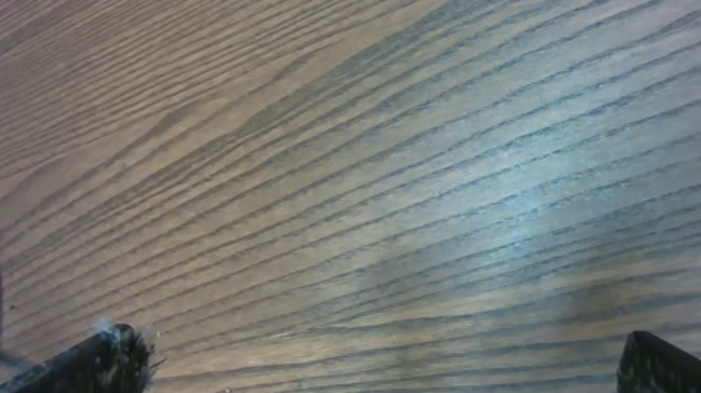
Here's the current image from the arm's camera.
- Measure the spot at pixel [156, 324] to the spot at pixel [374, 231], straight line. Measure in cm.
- 12.2 centimeters
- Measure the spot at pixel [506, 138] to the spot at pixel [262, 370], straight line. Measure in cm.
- 14.2 centimeters
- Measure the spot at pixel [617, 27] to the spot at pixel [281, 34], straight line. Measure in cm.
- 14.3 centimeters
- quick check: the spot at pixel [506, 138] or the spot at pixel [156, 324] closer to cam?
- the spot at pixel [506, 138]
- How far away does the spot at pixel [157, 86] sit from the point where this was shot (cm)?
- 25.4 centimeters
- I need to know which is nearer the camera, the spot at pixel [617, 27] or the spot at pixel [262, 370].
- the spot at pixel [617, 27]
